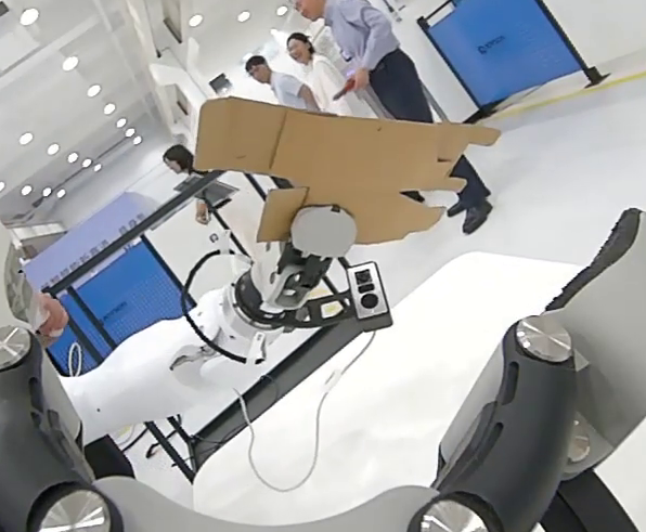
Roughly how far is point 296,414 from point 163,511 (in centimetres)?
81.8

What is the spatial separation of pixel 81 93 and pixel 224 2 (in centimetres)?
187.9

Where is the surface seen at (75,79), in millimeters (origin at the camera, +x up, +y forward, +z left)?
(1977, 5326, 2770)

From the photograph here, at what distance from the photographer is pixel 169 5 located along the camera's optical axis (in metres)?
5.118

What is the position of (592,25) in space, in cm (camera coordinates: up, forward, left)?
(154.3, 329.0, -175.9)

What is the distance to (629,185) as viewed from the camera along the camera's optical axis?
7.284 feet

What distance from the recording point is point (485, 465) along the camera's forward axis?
76 millimetres

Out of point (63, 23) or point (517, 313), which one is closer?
point (517, 313)

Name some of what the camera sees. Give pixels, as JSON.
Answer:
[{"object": "carton", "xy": [332, 157]}]

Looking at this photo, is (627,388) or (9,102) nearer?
(627,388)

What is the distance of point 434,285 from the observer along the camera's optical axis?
3.002 ft

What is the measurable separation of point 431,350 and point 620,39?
338.9 centimetres

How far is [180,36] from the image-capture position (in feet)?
17.317

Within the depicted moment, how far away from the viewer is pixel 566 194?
2.532 metres

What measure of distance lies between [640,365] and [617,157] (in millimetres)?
2811

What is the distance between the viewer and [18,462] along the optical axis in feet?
0.235

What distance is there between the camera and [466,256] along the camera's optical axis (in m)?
0.919

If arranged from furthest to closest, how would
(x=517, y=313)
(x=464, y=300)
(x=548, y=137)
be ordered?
(x=548, y=137)
(x=464, y=300)
(x=517, y=313)
